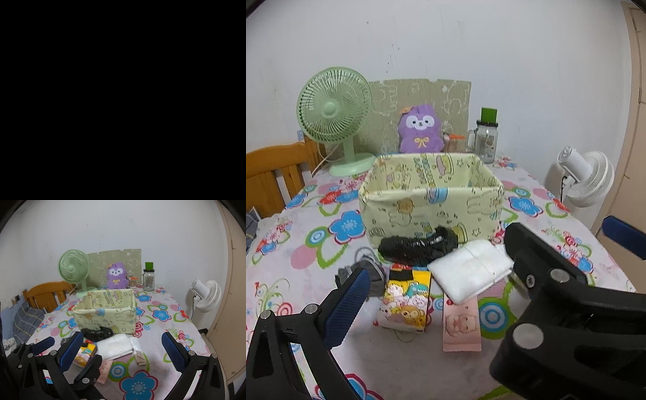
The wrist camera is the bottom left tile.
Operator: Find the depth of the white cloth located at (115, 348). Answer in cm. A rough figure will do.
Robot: Around 22cm.
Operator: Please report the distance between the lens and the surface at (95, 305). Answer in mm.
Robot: Around 421mm.
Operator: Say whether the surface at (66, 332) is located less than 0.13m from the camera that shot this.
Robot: No.
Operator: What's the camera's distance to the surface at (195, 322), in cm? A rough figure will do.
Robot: Around 91cm.
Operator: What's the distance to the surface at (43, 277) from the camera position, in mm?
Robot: Around 710mm.
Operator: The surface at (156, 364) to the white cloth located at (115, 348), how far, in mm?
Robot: Around 115mm.
